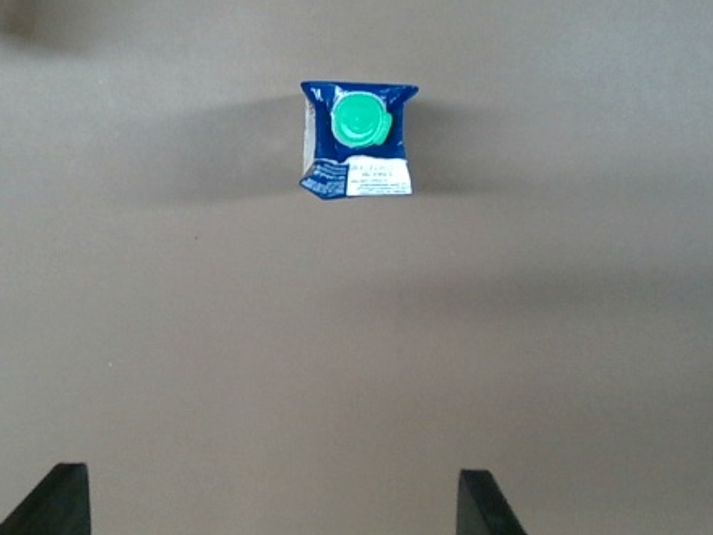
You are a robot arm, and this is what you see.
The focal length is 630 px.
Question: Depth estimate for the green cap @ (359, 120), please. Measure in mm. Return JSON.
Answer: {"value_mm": 370}

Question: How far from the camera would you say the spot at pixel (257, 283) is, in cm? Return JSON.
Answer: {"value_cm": 59.2}

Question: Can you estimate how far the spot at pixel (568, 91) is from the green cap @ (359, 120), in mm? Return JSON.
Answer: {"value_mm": 281}

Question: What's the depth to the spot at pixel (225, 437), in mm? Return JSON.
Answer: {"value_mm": 626}

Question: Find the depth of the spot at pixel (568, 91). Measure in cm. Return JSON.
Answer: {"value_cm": 56.9}

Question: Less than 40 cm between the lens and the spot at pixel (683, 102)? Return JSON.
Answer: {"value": false}

